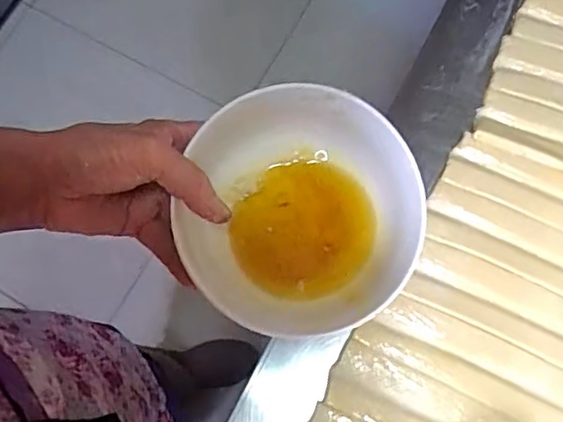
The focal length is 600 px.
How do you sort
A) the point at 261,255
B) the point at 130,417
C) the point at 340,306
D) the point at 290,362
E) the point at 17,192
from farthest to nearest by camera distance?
the point at 130,417, the point at 290,362, the point at 261,255, the point at 340,306, the point at 17,192

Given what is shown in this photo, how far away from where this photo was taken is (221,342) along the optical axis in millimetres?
1279

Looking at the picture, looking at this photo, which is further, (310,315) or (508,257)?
(508,257)

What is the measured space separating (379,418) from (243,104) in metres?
0.25

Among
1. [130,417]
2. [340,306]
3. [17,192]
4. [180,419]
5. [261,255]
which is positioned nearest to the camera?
[17,192]

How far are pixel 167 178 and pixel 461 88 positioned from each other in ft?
0.98

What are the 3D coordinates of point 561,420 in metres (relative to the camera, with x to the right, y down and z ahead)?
(0.206, 0.154, 0.442)

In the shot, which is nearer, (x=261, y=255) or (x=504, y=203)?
(x=261, y=255)

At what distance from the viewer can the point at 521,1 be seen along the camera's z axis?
1.757 feet

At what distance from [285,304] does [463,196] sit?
191 millimetres

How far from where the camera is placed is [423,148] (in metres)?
0.51

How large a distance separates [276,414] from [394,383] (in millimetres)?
94

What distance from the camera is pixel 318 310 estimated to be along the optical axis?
1.252 feet

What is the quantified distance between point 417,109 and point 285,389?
26.1cm

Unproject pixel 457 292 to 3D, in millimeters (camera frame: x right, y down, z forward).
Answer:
(136, 63, 466)

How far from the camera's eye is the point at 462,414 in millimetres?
443

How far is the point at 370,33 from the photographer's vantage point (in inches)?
75.99

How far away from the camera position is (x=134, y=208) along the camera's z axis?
0.37 meters

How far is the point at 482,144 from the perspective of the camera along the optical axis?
49.3cm

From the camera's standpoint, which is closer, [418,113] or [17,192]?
[17,192]

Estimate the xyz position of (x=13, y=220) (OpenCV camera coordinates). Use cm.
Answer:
(-15.1, 0.5, 33.9)

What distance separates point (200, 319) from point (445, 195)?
86.9 centimetres

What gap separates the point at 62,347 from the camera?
536 mm
